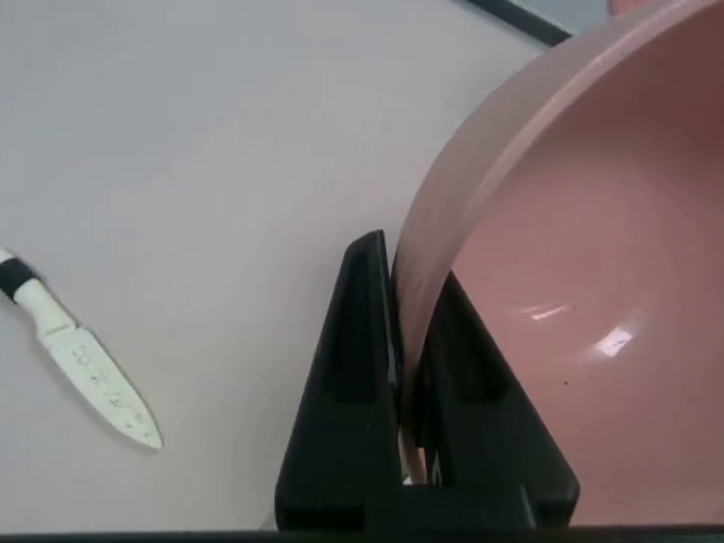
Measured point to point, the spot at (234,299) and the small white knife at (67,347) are 0.114 m apart.
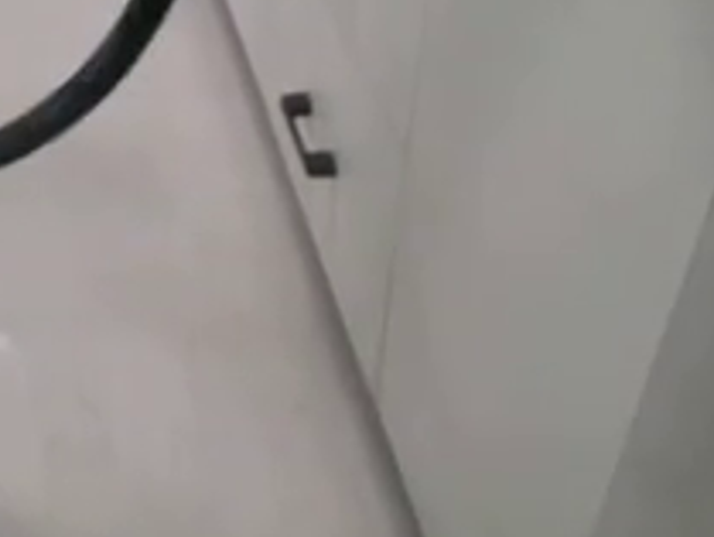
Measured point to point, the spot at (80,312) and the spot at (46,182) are 0.201 m apart.
